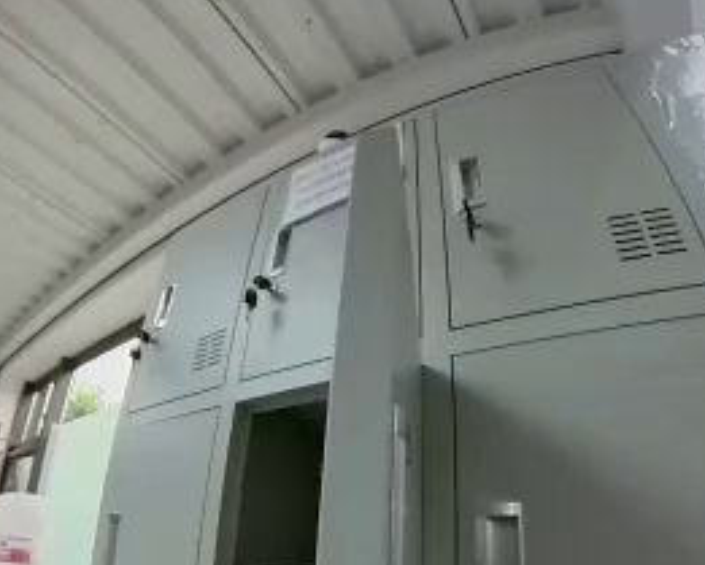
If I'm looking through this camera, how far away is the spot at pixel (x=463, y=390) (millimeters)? 365
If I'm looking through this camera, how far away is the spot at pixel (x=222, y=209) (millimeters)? 873
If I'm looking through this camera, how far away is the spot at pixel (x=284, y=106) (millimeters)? 1885
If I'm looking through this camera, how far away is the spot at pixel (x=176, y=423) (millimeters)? 556
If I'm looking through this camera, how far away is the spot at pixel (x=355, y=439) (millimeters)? 116
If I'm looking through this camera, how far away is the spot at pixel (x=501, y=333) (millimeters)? 384
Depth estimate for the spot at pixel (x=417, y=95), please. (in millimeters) 1607
